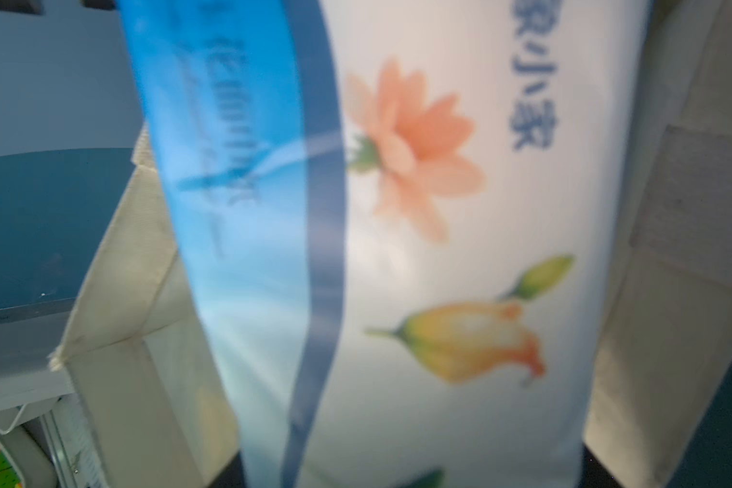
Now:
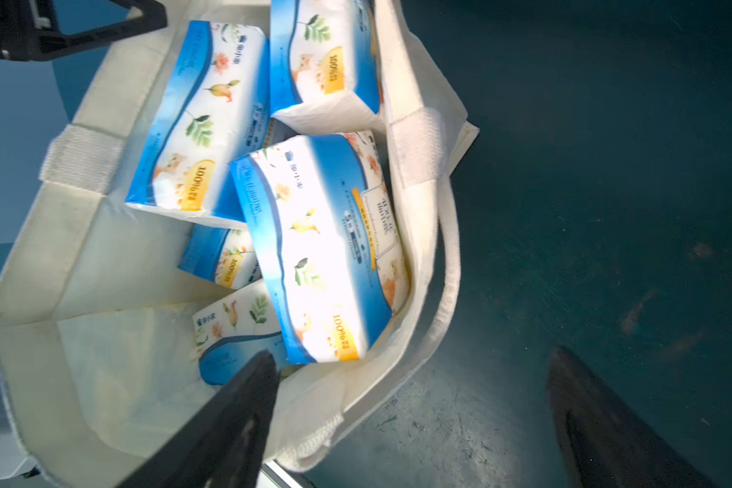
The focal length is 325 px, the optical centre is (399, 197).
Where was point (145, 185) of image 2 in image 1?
moved
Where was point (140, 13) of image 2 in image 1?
moved
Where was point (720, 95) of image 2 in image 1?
out of view
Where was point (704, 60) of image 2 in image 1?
out of view
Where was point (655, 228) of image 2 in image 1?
out of view
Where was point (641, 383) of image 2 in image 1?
out of view
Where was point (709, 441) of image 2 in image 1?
out of view
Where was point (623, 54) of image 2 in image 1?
out of view
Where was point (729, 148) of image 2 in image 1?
out of view
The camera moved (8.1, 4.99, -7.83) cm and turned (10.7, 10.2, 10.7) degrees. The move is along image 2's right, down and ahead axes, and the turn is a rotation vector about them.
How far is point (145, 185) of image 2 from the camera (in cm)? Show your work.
In image 1: it moved, so can't triangulate
Estimated depth ≈ 22.1 cm
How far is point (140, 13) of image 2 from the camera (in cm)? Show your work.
In image 1: it moved, so can't triangulate
Estimated depth ≈ 22.5 cm
